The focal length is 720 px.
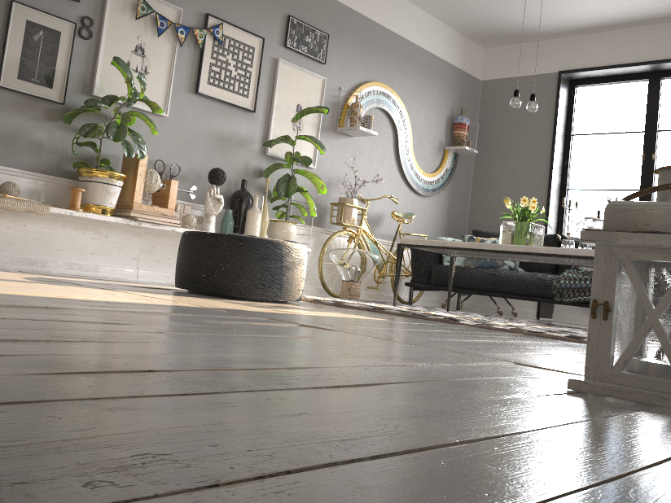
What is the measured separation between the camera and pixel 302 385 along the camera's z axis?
43.5 inches

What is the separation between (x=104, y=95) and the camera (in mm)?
4656

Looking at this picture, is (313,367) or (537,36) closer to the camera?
(313,367)

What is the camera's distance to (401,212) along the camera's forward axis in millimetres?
7193

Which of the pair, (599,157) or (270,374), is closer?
(270,374)

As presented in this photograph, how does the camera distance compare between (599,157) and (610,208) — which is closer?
(610,208)

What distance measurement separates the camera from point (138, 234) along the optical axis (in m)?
4.95

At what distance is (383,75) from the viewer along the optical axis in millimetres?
6853

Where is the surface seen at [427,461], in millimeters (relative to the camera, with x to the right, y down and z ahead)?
(90, 204, 710)

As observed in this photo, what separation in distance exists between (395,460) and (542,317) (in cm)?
711

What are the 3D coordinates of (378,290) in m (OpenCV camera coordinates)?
(0.41, 0.37, 6.99)

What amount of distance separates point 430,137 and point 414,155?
394mm

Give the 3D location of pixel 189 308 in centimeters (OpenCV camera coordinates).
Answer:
(-52, 21, 260)

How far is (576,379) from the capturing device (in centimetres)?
145

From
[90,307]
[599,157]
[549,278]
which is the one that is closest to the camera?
[90,307]

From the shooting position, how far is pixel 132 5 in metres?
4.76

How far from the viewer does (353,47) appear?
21.3 ft

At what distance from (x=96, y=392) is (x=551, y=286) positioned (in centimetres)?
514

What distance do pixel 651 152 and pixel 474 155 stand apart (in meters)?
1.89

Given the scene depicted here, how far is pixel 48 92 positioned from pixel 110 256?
3.70 ft

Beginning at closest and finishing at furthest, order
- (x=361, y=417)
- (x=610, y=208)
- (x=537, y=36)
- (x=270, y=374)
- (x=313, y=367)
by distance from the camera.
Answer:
(x=361, y=417), (x=270, y=374), (x=313, y=367), (x=610, y=208), (x=537, y=36)

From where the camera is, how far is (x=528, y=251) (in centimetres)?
442

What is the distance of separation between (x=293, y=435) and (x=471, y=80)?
305 inches
